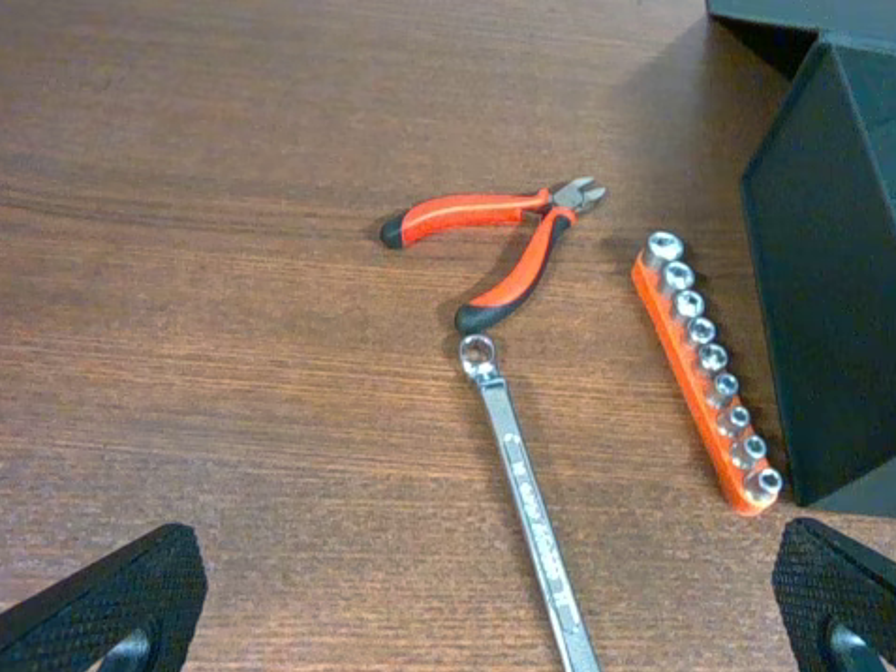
Quick sanity check: is the silver wrench closer than 40 cm to the end effector tips?
A: No
B: Yes
B
For the fingers to point straight at the pliers, how much horizontal and vertical travel is needed?
A: 2 cm to the right and 0 cm up
B: 2 cm to the left and 0 cm up
B
Is the orange socket rail to the gripper's left or to its right?
A: left
B: right
B
